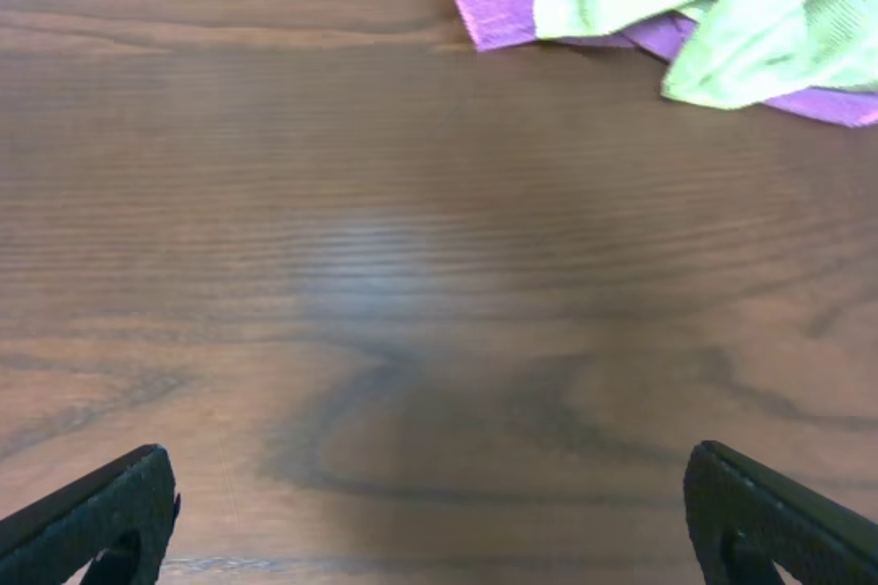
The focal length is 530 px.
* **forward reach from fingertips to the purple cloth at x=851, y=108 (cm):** 22.8
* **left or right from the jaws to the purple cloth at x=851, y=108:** right
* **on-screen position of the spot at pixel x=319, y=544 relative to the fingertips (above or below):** below
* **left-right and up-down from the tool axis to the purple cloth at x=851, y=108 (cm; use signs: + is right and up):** 23.1, 4.4
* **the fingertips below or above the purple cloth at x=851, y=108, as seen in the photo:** below
